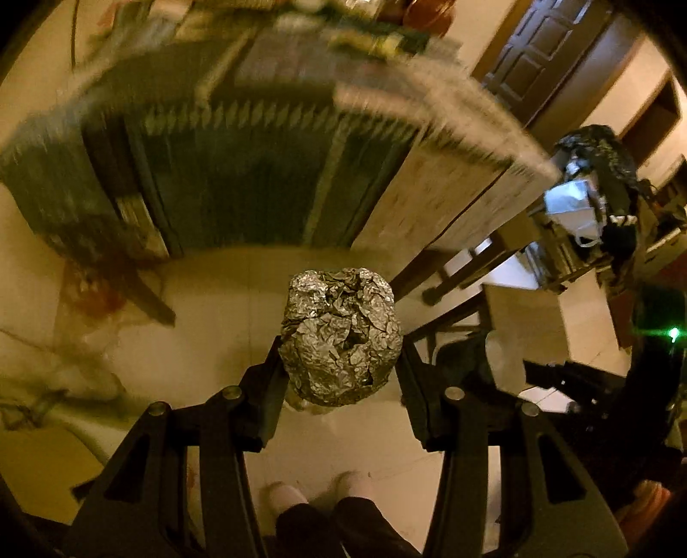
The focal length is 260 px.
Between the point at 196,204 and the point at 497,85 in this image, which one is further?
the point at 497,85

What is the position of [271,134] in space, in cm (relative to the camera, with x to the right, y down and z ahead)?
(-5.6, -11.0, 17.6)

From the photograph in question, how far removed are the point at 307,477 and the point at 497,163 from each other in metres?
0.845

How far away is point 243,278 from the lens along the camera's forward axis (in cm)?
78.7

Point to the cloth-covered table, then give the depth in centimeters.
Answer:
[258,172], 20.9 centimeters

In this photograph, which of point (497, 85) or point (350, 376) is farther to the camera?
point (497, 85)

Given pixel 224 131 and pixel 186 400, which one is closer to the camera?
pixel 224 131

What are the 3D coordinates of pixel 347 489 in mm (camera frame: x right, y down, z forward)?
(8, 620, 583)

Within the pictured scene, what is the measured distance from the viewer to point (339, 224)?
30.8 cm

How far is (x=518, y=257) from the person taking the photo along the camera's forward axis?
126.1 centimetres

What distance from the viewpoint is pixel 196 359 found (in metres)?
0.640

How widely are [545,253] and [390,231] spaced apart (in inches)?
58.65

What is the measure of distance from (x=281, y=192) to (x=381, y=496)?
893 millimetres

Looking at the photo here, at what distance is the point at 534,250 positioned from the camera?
4.282 ft

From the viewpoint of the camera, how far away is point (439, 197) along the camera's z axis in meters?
0.286

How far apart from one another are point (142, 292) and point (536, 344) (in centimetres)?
91.3

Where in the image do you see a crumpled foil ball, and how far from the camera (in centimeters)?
[341, 337], 9.6 centimeters

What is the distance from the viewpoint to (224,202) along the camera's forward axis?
231 mm

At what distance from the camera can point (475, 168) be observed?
0.245 meters
